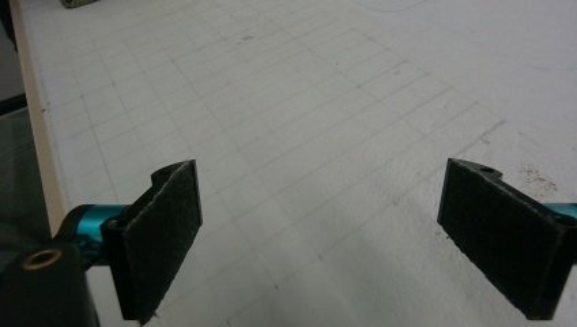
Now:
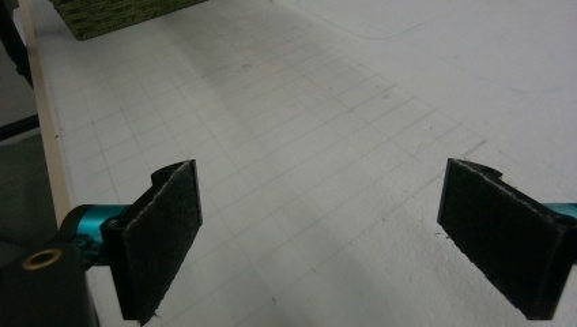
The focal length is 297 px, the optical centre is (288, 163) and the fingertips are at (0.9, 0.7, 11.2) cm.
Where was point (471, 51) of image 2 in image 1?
[489, 25]
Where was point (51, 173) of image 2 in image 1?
[38, 151]
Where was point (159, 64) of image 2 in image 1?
[154, 35]
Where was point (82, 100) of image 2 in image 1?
[70, 71]
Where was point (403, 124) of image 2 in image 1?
[416, 102]
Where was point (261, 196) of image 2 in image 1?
[262, 176]
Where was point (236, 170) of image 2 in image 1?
[235, 149]
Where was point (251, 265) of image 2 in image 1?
[252, 249]
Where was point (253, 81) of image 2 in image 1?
[255, 54]
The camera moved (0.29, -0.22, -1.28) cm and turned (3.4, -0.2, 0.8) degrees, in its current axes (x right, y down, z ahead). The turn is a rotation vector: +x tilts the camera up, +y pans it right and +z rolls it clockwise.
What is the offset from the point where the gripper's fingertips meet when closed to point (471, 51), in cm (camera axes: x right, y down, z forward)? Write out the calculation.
In image 1: (489, 25)
Lens distortion: small
With the camera's turn undone = (489, 25) rotated by (-3.4, 0.2, -0.8) degrees = (484, 43)
Disparity in x = 484 - 471 = 13 px
Pixels from centre = 484 - 288 = 196 px
Depth = (focal length · move right - pixels from centre · move ahead) / disparity = (297 · 0.29 - 196 · (-1.28)) / 13 = (86.13 - (-250.88)) / 13 = 337.01 / 13 = 25.9 cm
Right of the camera ≈ 16.2 cm
Down from the camera ≈ -9.9 cm
From the fingertips = (right, down, depth) - fingertips = (16.2, -9.9, 25.9) - (0.9, 0.7, 11.2) = (15.3, -10.6, 14.7) cm
Between the fingers? no
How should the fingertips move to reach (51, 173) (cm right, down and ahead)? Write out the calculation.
In image 1: (38, 151)
Lens distortion: small
With the camera's turn undone = (38, 151) rotated by (-3.4, 0.2, -0.8) degrees = (40, 172)
Disparity in x = 40 - 51 = -11 px
Pixels from centre = 40 - 288 = -248 px
Depth = (focal length · move right - pixels from centre · move ahead) / disparity = (297 · 0.29 - (-248) · (-1.28)) / (-11) = (86.13 - 317.44) / (-11) = -231.31 / (-11) = 21.0 cm
Right of the camera ≈ -17.0 cm
Down from the camera ≈ 0.8 cm
From the fingertips = (right, down, depth) - fingertips = (-17.0, 0.8, 21.0) - (0.9, 0.7, 11.2) = (-17.9, 0.1, 9.8) cm
Between the fingers? no
